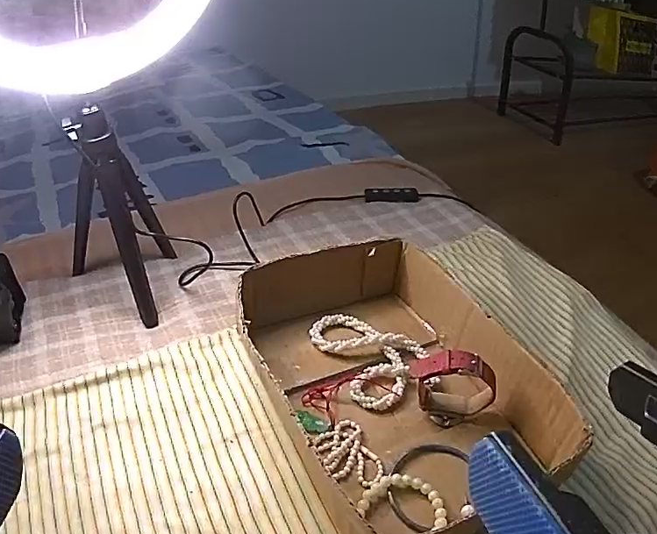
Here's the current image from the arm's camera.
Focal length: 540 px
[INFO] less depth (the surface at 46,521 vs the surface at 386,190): the surface at 46,521
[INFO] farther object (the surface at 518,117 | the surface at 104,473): the surface at 518,117
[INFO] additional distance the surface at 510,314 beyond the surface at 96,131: 0.07 m
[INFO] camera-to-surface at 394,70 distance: 2.00 m
